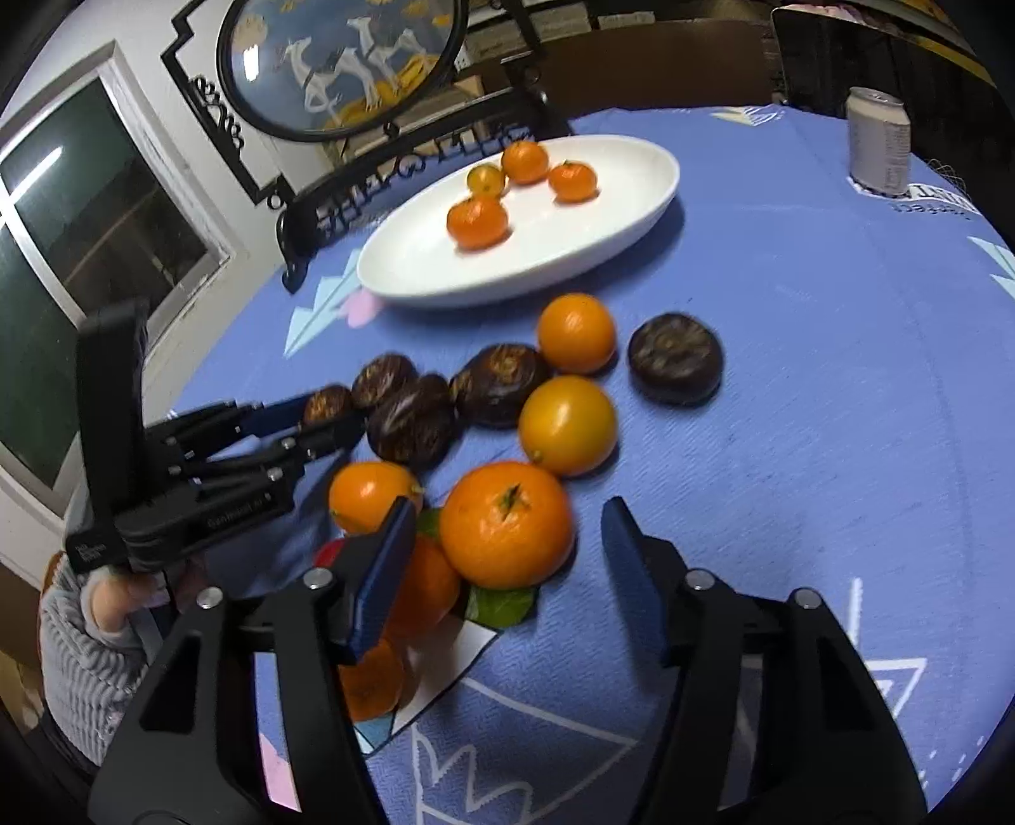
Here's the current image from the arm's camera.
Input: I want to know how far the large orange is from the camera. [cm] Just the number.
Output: 11.0
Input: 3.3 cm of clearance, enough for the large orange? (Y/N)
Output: N
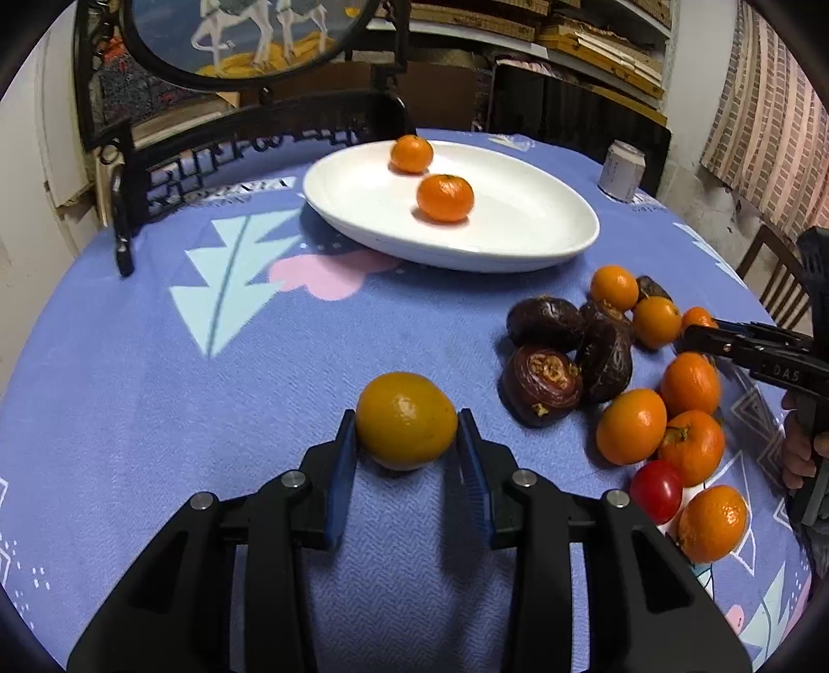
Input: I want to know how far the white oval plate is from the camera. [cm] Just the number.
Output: 25.4
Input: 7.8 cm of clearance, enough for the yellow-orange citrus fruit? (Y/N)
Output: Y
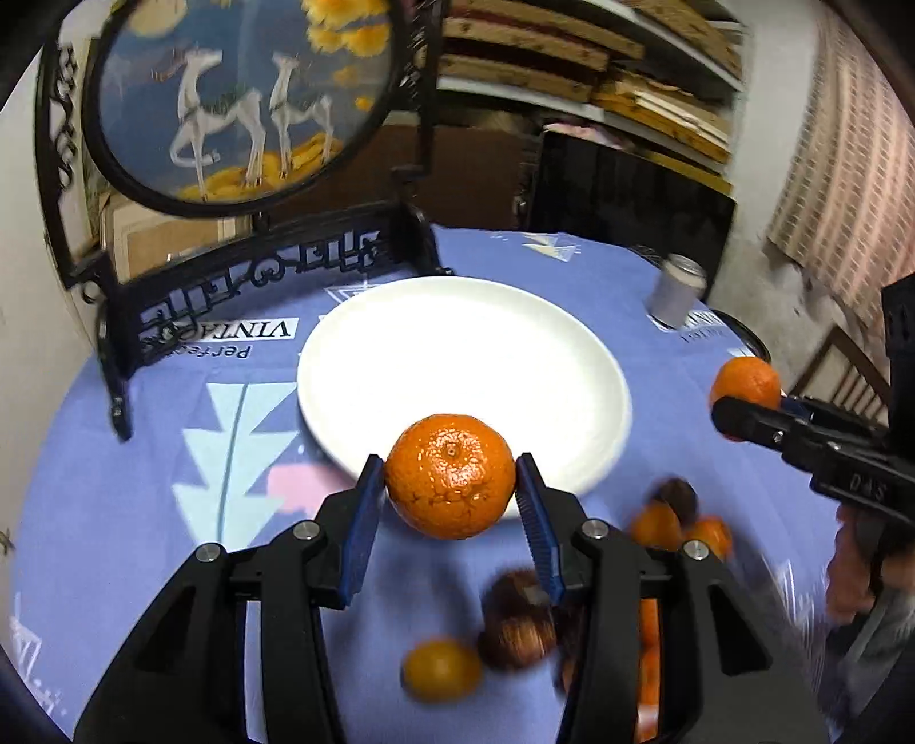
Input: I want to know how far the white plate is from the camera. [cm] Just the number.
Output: 31.2
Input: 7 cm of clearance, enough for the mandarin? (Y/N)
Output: Y
